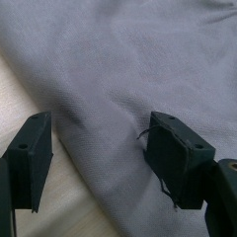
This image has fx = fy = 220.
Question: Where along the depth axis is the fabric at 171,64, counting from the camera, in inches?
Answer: 5.0

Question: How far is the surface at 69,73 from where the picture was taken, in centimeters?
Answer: 9.6

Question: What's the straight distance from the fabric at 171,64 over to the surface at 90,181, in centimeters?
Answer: 7.9

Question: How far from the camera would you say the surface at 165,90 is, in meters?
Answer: 0.117

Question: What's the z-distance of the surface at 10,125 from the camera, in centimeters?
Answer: 10.6

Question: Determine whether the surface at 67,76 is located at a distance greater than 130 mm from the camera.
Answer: no

